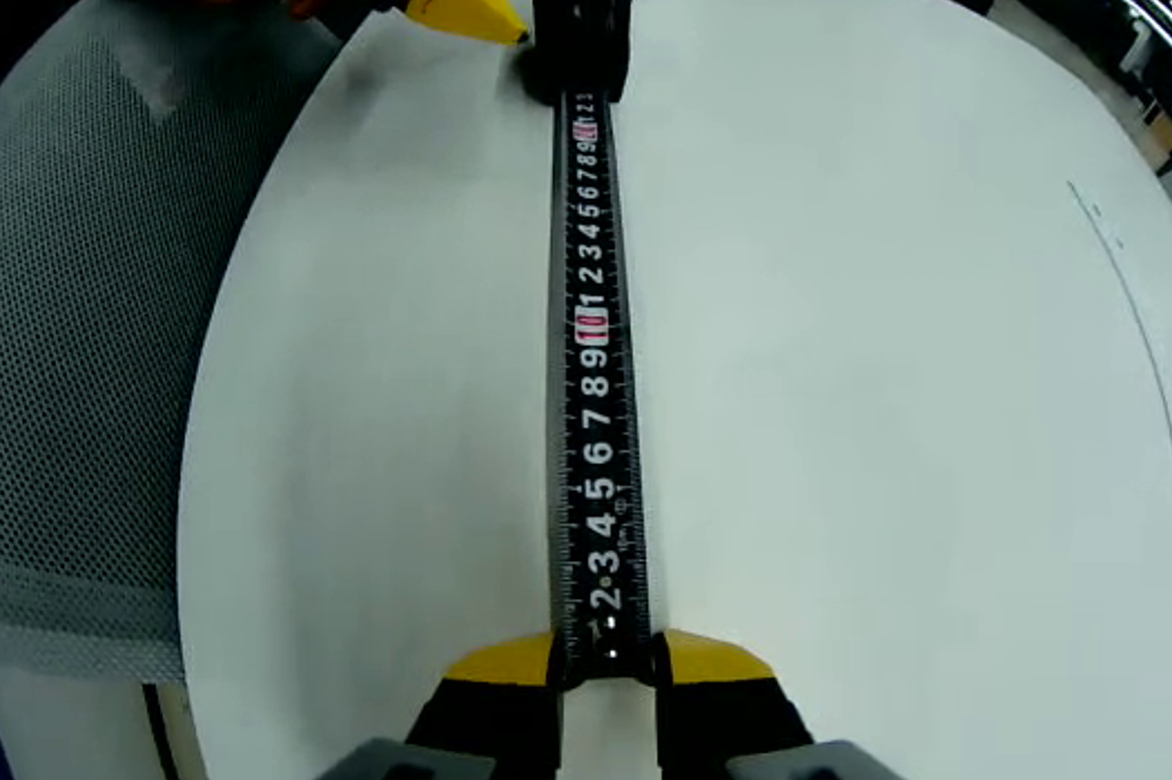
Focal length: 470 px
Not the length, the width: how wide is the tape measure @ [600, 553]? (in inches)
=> roughly 0.9 in
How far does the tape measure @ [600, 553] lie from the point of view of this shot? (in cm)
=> roughly 11.8 cm
